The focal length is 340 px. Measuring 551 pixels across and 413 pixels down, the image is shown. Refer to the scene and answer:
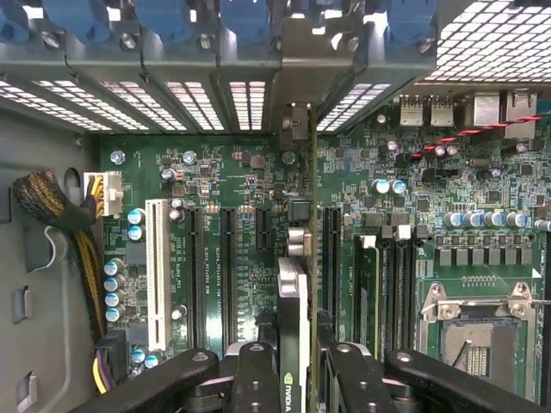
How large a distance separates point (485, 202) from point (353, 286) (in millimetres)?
99

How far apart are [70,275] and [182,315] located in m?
0.065

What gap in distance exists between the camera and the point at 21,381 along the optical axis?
14.3 cm

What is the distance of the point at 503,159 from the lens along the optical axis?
211 millimetres

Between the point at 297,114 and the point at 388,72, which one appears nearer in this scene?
the point at 388,72

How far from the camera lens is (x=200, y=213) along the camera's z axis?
20.1cm

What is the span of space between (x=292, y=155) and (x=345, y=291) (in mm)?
90

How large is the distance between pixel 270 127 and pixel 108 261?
0.405ft

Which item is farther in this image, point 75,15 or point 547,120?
point 547,120

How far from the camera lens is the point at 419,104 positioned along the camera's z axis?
0.191 m

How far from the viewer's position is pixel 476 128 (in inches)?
7.34

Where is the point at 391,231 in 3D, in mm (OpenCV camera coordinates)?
(67, 12, 193)

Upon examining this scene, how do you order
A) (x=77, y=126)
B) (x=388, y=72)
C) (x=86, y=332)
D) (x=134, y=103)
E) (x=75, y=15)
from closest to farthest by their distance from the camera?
(x=75, y=15) → (x=388, y=72) → (x=134, y=103) → (x=77, y=126) → (x=86, y=332)

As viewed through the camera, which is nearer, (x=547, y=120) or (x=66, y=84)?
(x=66, y=84)

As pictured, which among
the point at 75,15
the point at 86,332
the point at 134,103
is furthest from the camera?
the point at 86,332

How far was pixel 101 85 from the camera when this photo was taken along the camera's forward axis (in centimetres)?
10.9

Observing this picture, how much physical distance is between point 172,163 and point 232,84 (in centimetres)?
10.3

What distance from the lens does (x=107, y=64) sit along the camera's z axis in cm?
9.2

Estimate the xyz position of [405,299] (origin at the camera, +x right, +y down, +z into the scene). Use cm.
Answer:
(8.1, 5.5, 20.9)

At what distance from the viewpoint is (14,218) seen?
0.454ft

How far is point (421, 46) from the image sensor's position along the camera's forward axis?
9.5 centimetres

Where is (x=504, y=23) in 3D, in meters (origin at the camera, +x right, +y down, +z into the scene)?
(0.078, -0.063, 0.113)

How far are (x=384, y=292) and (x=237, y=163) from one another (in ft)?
0.396
